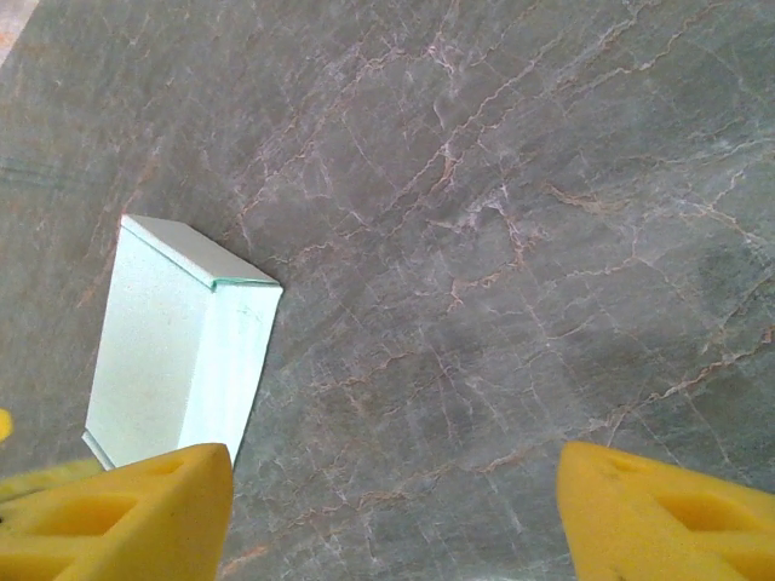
The paper box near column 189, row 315 is located 17.7 cm from the end effector's fingertips.
